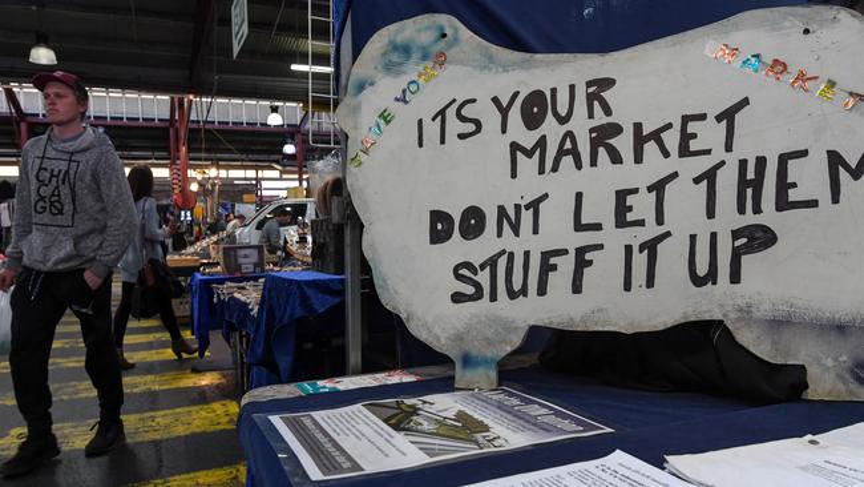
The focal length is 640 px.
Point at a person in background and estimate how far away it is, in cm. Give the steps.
Position in the image: (138, 260)
Opposite edges: (133, 366), (141, 164)
Size in the image = sqrt((141 - 133)^2 + (366 - 164)^2) = 202 px
True size: about 156.0 cm
Distance from the camera = focal length * true size / size in the image = 640 * 156.0 / 202 = 494.3 cm
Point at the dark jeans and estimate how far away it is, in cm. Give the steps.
Position in the image: (40, 337)
Opposite edges: (49, 431), (55, 273)
Size in the image = sqrt((55 - 49)^2 + (431 - 273)^2) = 158 px
True size: about 73.5 cm
Distance from the camera = focal length * true size / size in the image = 640 * 73.5 / 158 = 297.7 cm
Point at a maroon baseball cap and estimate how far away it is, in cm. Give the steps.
Position in the image: (60, 79)
Opposite edges: (33, 76), (85, 88)
Size in the image = sqrt((85 - 33)^2 + (88 - 76)^2) = 53 px
True size: about 25.0 cm
Distance from the camera = focal length * true size / size in the image = 640 * 25.0 / 53 = 301.9 cm
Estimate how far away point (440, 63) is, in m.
2.043
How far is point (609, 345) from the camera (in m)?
2.112
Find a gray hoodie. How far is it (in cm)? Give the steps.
Position in the image: (71, 205)
Opposite edges: (64, 270), (85, 128)
Size in the image = sqrt((85 - 64)^2 + (270 - 128)^2) = 144 px
True size: about 67.3 cm
Distance from the camera = focal length * true size / size in the image = 640 * 67.3 / 144 = 299.1 cm
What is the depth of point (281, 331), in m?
2.785
